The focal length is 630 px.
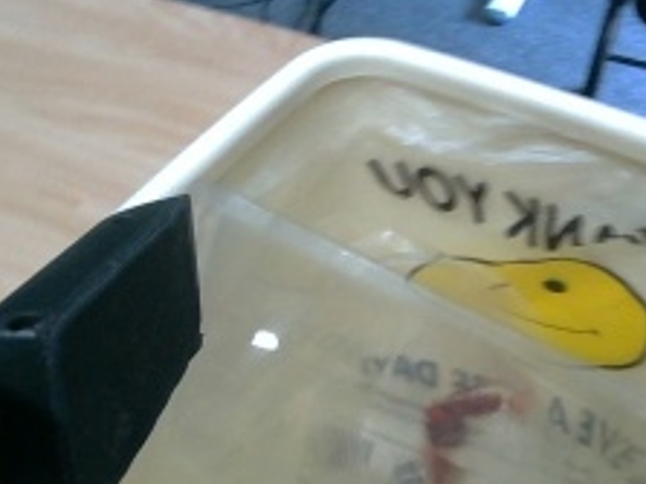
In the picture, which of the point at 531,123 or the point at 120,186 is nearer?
the point at 531,123

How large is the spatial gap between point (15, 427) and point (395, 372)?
0.199 m

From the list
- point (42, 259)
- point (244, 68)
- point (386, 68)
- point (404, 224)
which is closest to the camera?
point (386, 68)

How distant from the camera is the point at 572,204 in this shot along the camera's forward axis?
19.0 cm

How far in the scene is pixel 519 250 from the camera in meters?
0.213

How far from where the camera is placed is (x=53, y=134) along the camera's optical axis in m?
0.401

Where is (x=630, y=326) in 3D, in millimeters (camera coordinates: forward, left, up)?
(210, -107, -29)

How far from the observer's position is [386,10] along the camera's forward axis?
1.555 m

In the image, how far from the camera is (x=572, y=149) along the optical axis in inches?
6.94

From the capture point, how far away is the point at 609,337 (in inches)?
8.61

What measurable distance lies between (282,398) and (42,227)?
0.179 metres

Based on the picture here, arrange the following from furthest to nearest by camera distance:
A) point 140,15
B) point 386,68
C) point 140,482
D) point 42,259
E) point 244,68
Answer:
point 140,15 → point 244,68 → point 42,259 → point 140,482 → point 386,68

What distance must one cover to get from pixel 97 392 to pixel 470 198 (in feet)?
0.523

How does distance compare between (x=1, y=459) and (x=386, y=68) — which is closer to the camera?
(x=1, y=459)

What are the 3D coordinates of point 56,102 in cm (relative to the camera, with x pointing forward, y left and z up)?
(42.0, 16.9, 9.0)

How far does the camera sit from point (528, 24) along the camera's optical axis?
1464 millimetres

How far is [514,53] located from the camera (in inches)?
55.06

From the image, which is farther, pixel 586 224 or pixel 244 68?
pixel 244 68

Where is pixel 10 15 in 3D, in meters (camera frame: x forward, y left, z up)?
(0.490, 0.233, 0.170)

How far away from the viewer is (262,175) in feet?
0.664

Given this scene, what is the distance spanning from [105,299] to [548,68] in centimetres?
144.7

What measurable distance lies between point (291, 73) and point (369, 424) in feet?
0.458

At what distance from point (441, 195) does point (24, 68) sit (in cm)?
35.2
